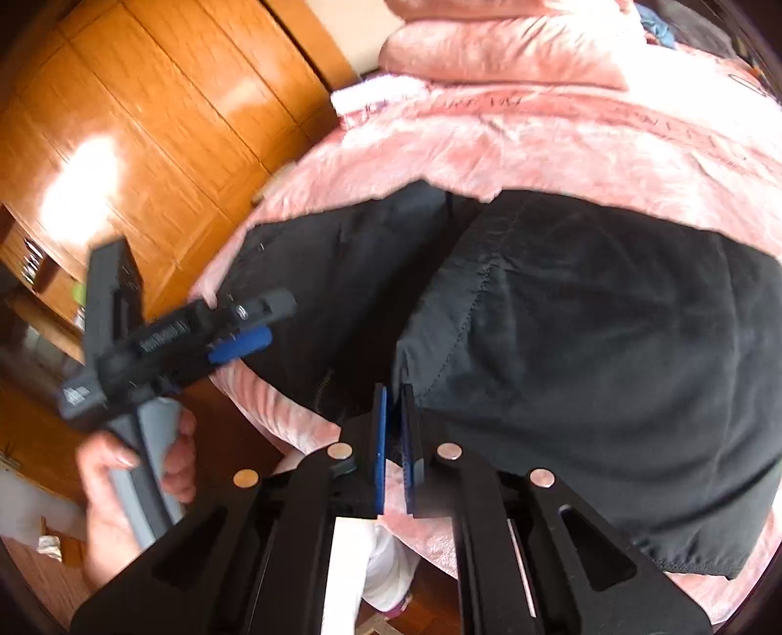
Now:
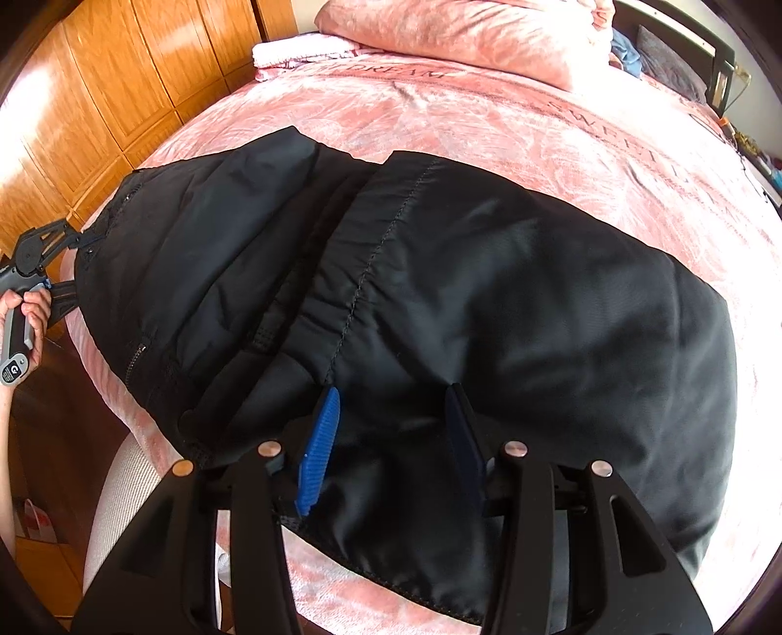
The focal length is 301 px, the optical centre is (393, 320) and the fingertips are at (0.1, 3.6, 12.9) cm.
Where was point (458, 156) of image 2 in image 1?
[561, 185]
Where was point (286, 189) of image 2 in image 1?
[435, 233]
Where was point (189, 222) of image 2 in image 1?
[355, 269]
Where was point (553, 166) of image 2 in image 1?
[636, 178]
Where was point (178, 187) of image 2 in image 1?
[327, 238]
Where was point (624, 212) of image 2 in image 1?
[699, 208]
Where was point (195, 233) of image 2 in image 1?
[365, 276]
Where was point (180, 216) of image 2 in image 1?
[343, 263]
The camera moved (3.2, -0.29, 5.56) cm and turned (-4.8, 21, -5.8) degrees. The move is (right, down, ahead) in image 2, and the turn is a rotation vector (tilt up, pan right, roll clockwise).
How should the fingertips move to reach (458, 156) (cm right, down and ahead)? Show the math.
Same point in image 1: (561, 185)
Lens distortion: significant, but it mostly cancels in the depth
With the camera's turn undone = (561, 185) rotated by (4.8, -21, 5.8) degrees = (452, 184)
Shift in y = 184 - 156 = 28 px
Pixels from centre = 184 - 320 = -136 px
Depth = (focal length * move down - pixels from centre * move ahead) / shift = (301 * (-0.29) - (-136) * 5.56) / 28 = (-87.29 - (-756.16)) / 28 = 668.87 / 28 = 23.9 cm
Right of the camera ≈ 5.9 cm
Down from the camera ≈ -15.0 cm
From the fingertips = (right, down, depth) - fingertips = (5.9, -15.0, 23.9) - (0.1, 3.6, 12.9) = (5.8, -18.6, 11.0) cm
Would closing now pinch that exact spot? no
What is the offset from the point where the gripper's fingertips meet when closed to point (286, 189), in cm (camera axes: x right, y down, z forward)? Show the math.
Same point in image 1: (435, 233)
Lens distortion: too large to triangulate
Estimated depth ≈ 19.9 cm
Right of the camera ≈ -7.9 cm
Down from the camera ≈ -9.8 cm
From the fingertips = (right, down, depth) - fingertips = (-7.9, -9.8, 19.9) - (0.1, 3.6, 12.9) = (-8.0, -13.4, 7.0) cm
Would closing now pinch that exact spot? no
